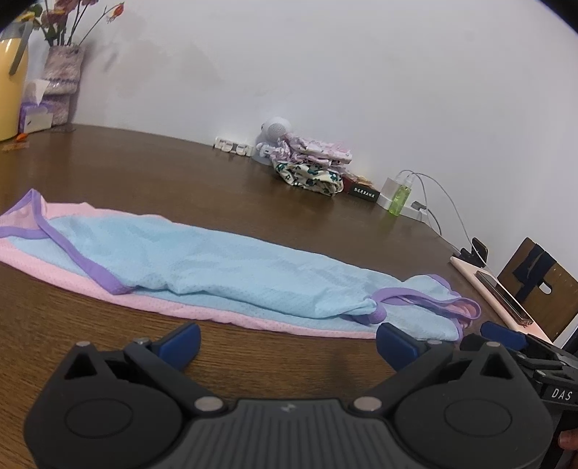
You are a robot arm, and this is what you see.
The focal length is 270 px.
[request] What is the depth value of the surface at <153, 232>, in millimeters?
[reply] 213 millimeters.
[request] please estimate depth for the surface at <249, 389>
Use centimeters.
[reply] 13.4 centimeters.
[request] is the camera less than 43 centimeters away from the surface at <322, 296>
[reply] Yes.
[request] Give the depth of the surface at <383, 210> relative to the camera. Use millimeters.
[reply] 721 millimeters.
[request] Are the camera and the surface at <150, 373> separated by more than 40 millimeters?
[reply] Yes.
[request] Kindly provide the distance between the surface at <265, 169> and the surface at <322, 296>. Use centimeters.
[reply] 48.2 centimeters.
